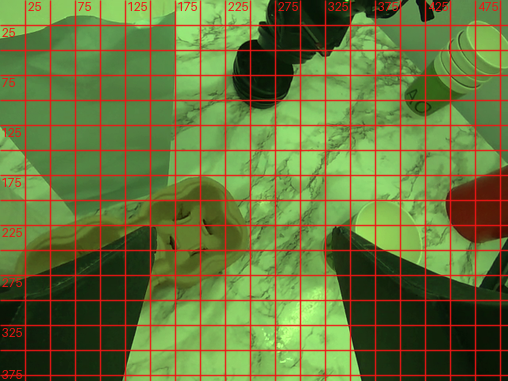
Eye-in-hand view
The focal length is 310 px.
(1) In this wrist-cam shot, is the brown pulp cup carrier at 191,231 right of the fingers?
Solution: no
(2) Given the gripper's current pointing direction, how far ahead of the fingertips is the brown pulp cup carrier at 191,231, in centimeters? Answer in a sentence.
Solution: For the fingertips to be even with the brown pulp cup carrier at 191,231, the arm must advance 12.1 centimeters.
